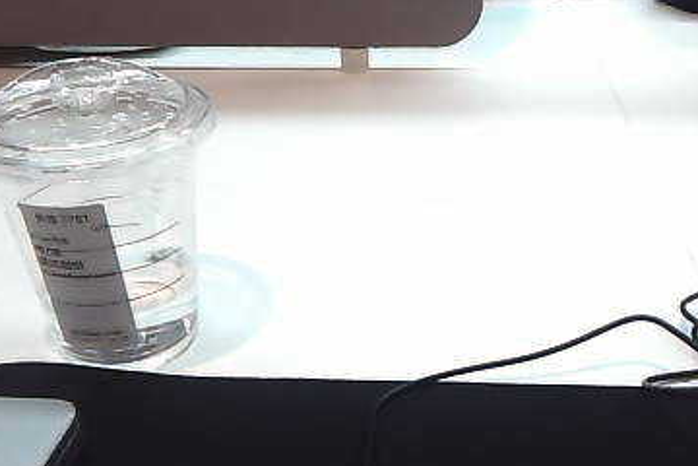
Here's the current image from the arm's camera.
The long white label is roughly 31 mm across.
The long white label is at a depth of 330 mm.
